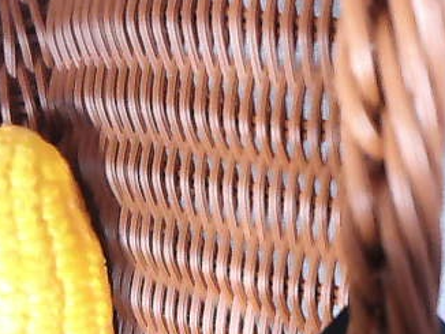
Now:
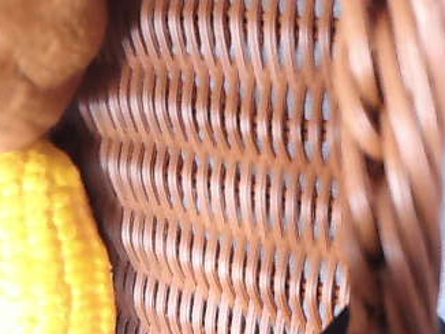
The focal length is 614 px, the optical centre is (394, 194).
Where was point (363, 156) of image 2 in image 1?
moved
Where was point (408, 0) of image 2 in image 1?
moved
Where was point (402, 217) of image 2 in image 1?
moved
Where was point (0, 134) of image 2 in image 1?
out of view
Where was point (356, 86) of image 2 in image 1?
moved
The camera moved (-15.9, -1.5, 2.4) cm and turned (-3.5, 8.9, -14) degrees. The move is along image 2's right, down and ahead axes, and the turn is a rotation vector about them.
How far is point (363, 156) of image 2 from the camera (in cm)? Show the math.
Same point in image 1: it moved, so can't triangulate
Depth by eye ≈ 8.5 cm
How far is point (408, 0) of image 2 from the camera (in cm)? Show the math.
Same point in image 1: it moved, so can't triangulate
Depth by eye ≈ 7.8 cm
